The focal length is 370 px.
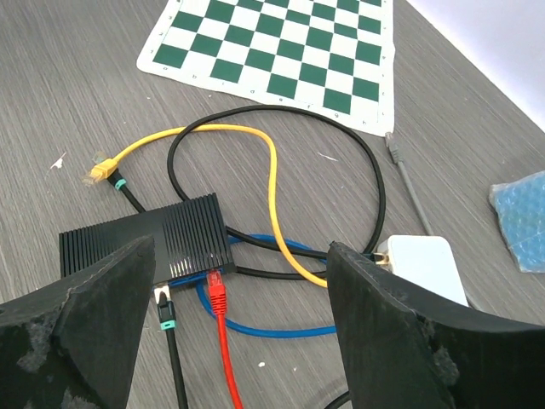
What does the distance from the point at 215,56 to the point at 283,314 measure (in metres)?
0.336

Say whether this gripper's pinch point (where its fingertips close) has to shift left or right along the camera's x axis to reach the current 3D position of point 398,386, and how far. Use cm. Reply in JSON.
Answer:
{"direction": "right", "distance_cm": 4.2}

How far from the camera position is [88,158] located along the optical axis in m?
0.368

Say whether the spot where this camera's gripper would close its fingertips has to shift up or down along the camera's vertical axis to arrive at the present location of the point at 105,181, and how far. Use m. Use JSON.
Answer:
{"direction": "up", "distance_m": 0.040}

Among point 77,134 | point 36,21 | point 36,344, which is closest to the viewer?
point 36,344

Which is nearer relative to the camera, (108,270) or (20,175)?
(108,270)

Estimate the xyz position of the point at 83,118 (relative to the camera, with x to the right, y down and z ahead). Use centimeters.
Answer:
(-20.9, -9.6, 39.0)

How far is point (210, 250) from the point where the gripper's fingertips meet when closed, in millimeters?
156

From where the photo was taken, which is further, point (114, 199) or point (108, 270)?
point (114, 199)

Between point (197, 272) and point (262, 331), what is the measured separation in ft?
0.243

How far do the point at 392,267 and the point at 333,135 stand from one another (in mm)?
178

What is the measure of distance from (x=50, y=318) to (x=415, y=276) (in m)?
0.342

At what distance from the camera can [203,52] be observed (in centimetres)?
47.6

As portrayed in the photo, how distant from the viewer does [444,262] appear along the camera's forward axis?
373 mm

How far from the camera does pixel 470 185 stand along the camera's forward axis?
466mm

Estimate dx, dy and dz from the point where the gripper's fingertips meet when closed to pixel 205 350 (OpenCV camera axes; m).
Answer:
(-0.042, 0.106, 0.159)

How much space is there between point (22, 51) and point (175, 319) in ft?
1.232

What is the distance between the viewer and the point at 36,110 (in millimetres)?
381

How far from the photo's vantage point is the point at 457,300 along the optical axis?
35.6 centimetres

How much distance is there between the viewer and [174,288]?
326mm

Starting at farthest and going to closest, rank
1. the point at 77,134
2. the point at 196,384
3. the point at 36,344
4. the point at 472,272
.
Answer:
1. the point at 472,272
2. the point at 77,134
3. the point at 196,384
4. the point at 36,344

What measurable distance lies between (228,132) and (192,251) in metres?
0.176

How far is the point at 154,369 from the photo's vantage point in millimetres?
292

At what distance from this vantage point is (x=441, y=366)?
6.5 centimetres

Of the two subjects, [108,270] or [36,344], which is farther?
[108,270]

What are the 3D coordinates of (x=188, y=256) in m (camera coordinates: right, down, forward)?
(-0.069, 0.043, 0.295)

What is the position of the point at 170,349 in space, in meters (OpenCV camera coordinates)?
(-0.079, 0.113, 0.280)
